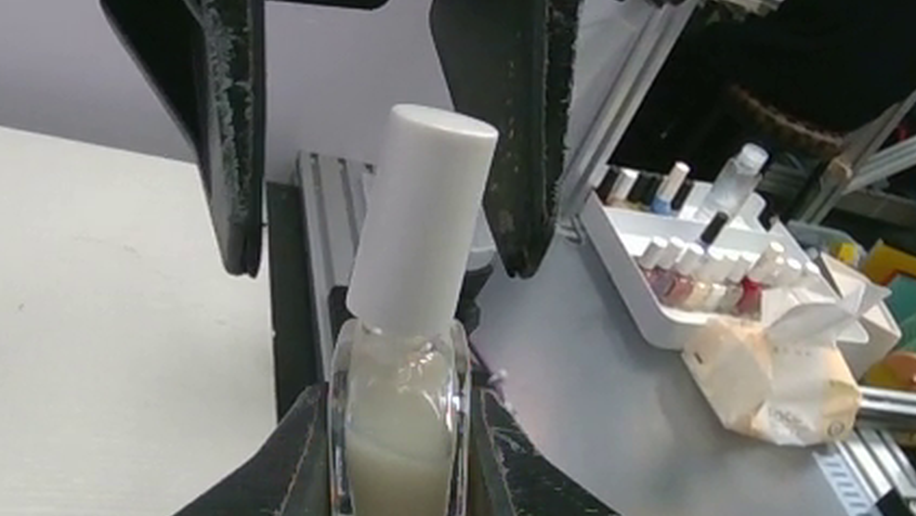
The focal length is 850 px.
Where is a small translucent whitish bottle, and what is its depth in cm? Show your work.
Pixel: (399, 371)
Opposite edges: (339, 342), (467, 352)
Apparent span = √((467 - 339)² + (352 - 342)²) = 128 px
Actual span ≈ 2.0 cm
Distance from the camera = focal length × actual span / apparent span = 850 × 2.0 / 128 = 13.3 cm
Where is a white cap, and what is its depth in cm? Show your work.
Pixel: (438, 152)
Opposite edges: (393, 331), (446, 112)
Apparent span = √((446 - 393)² + (331 - 112)²) = 225 px
Actual span ≈ 3.2 cm
Distance from the camera = focal length × actual span / apparent span = 850 × 3.2 / 225 = 12.1 cm
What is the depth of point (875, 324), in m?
2.236
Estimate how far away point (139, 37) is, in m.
0.158
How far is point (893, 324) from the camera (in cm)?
231.8
